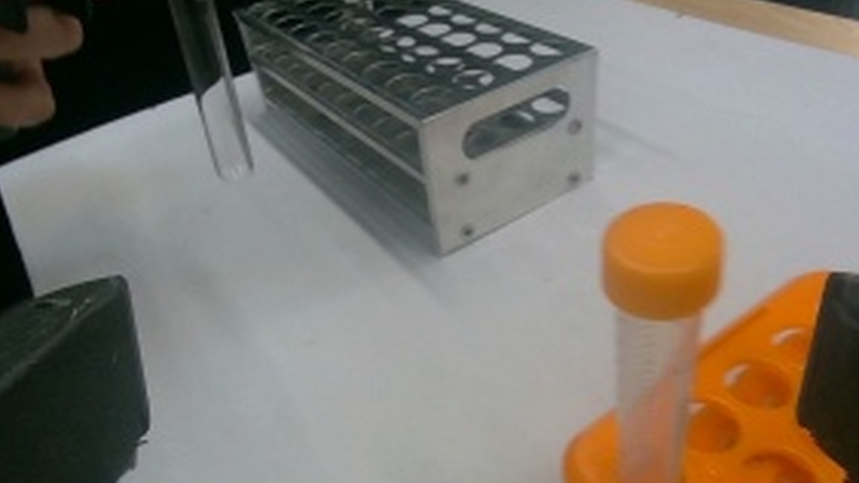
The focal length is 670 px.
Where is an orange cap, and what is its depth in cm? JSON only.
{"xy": [664, 236], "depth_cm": 11.7}
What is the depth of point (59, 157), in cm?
48.3
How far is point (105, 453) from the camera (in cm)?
7.8
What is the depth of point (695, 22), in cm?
49.9
